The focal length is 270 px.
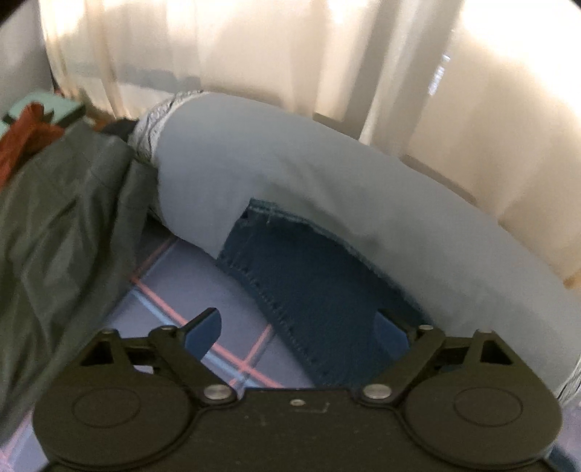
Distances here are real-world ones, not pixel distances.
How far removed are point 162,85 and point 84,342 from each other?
13.92 inches

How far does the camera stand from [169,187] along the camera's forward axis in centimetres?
22.8

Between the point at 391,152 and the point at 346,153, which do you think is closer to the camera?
the point at 346,153

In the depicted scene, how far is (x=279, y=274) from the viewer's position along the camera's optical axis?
22.2 cm

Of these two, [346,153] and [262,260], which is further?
[262,260]

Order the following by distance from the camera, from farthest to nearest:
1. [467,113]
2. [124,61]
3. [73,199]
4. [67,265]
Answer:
1. [124,61]
2. [73,199]
3. [67,265]
4. [467,113]

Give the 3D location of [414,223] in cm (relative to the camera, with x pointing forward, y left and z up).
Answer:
(17.2, -8.1, 1.8)

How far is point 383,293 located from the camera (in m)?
0.189

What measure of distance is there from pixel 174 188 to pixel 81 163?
0.176 meters

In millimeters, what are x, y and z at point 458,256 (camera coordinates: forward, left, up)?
(166, -114, -6)

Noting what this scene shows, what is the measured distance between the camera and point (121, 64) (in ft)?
1.006

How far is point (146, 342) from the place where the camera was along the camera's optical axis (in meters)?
0.082

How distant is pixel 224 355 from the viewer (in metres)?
0.242

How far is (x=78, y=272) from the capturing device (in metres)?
0.210

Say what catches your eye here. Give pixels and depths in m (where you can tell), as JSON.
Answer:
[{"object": "denim", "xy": [315, 272], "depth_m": 0.207}, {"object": "plaid bed cover", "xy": [160, 309], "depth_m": 0.254}, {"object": "rust-red cloth", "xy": [25, 142]}, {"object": "dark green garment", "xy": [65, 225], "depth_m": 0.224}]

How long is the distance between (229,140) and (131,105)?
0.337 m

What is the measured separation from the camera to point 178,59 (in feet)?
0.872

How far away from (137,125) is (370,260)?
10.00 inches
